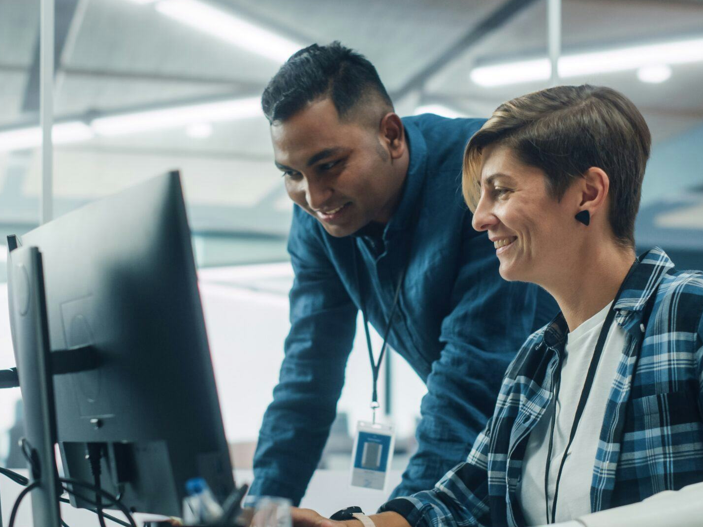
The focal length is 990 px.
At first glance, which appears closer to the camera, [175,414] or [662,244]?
[175,414]

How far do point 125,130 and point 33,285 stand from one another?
315 centimetres

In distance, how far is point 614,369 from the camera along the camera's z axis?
136cm

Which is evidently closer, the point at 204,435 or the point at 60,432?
the point at 204,435

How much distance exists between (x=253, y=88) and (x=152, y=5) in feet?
1.51

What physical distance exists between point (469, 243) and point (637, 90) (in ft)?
8.58

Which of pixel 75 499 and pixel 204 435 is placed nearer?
pixel 204 435

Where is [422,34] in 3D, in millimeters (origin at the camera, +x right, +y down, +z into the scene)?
(268, -858, 3749)

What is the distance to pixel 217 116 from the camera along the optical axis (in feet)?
13.0

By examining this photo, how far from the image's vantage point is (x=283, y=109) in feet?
5.83

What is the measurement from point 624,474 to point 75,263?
738 millimetres

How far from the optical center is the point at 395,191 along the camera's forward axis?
193 centimetres

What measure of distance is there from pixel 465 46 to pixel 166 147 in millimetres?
1310

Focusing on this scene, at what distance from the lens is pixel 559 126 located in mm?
1428

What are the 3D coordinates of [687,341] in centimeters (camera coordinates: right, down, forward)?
(43, 10, 124)

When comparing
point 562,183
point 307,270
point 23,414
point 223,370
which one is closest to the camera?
point 23,414

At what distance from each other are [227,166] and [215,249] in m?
0.34

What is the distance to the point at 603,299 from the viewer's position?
1.45 metres

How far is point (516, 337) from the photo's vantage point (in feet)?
5.76

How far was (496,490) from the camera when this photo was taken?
145cm

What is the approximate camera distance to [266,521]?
0.84 meters

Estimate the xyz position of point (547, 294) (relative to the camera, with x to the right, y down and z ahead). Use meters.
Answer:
(0.37, 0.06, 1.85)

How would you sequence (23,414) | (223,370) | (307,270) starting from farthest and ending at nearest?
(223,370), (307,270), (23,414)
